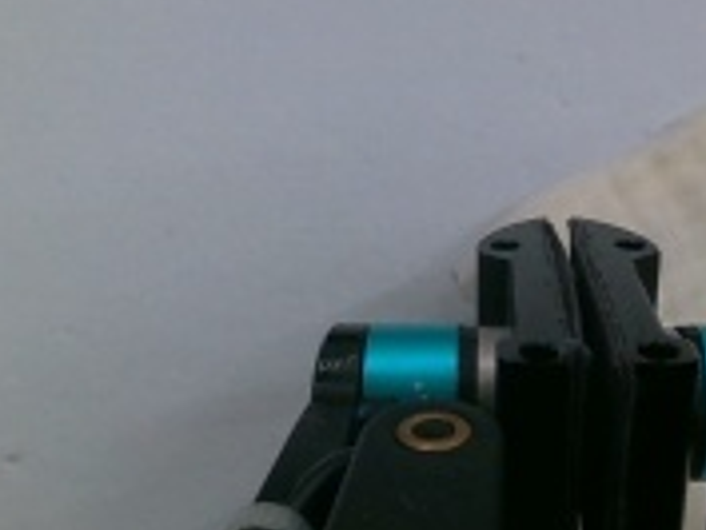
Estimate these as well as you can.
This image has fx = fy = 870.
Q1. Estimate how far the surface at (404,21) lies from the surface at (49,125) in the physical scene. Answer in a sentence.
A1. Measured point to point, the surface at (49,125) and the surface at (404,21) are 5.8 cm apart.

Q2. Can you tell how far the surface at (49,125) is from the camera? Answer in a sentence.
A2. The image puts the surface at (49,125) at a depth of 13.4 cm.

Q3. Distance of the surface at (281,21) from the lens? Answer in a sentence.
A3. The range from the camera to the surface at (281,21) is 14.4 cm.

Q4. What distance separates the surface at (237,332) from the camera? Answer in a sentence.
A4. The surface at (237,332) is at a depth of 11.9 cm.

